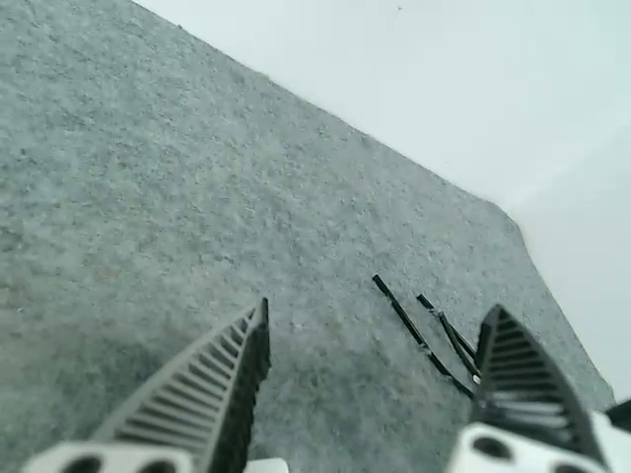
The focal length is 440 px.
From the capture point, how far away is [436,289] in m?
0.416

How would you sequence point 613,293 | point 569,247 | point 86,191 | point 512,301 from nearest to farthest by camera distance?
1. point 86,191
2. point 512,301
3. point 613,293
4. point 569,247

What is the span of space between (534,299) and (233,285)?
46.8cm

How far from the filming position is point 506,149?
61.1 centimetres

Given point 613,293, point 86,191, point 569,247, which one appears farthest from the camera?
point 569,247

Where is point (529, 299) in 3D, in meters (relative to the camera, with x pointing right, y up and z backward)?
(0.276, -0.078, -0.567)

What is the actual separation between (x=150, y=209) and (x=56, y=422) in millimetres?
121

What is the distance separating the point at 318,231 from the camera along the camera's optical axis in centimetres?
34.6

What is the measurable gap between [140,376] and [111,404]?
0.016m

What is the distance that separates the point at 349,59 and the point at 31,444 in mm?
417

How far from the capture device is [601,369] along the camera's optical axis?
0.578 meters

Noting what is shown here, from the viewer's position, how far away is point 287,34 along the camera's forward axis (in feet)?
1.380

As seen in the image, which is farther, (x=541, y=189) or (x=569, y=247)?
(x=541, y=189)

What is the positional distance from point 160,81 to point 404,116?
0.300 metres

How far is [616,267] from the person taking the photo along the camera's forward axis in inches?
23.69

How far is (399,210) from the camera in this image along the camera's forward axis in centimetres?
46.9

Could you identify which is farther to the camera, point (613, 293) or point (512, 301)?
point (613, 293)

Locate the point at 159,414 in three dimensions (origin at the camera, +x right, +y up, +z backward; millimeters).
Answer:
(-29, -33, -83)

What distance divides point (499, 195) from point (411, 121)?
0.239 metres

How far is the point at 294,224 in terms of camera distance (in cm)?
32.9

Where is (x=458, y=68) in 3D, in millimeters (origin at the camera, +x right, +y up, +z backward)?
(161, 187, -493)

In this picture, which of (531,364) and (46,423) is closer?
(531,364)

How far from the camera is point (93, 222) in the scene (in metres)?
0.220
